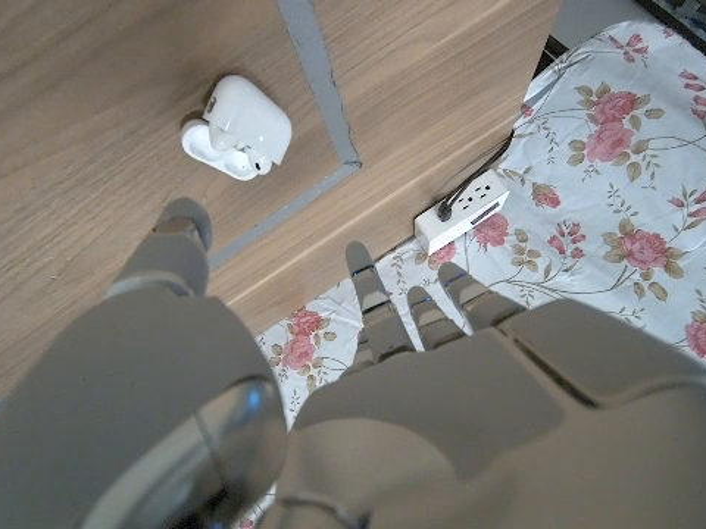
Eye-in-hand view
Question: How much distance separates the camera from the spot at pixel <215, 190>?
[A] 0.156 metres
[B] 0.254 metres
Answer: [B]

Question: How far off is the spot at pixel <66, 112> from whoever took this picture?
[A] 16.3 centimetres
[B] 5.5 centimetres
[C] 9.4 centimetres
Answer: [A]

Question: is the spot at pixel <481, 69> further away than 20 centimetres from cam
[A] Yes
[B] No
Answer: [A]

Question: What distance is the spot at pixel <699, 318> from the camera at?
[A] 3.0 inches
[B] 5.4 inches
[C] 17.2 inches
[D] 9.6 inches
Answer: [C]

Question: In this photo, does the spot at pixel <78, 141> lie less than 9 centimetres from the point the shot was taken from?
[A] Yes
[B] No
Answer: [B]

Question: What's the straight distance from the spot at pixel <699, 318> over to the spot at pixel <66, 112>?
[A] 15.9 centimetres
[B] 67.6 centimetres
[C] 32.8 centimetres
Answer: [B]

